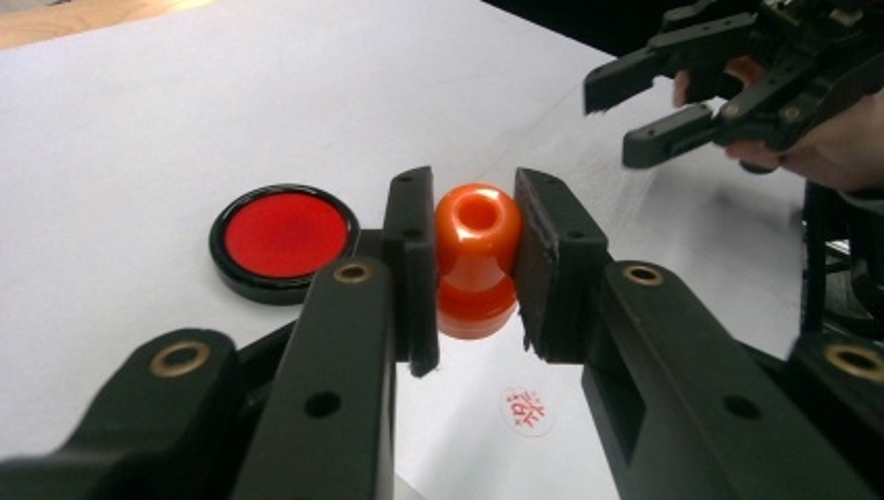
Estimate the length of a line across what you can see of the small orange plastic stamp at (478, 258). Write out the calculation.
True span ~ 3.7 cm
Opposite edges: (478, 184), (478, 338)
Span in pixels = 338 - 184 = 154 px
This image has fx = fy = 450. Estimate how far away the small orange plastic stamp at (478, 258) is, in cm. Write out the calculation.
Distance from the camera = focal length * true span / span in pixels = 450 * 3.7 / 154 = 10.8 cm
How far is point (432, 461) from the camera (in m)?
0.168
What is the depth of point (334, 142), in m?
0.288
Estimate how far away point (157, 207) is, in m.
0.226
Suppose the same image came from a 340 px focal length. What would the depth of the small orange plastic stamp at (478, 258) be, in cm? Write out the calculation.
Distance from the camera = focal length * true span / span in pixels = 340 * 3.7 / 154 = 8.2 cm
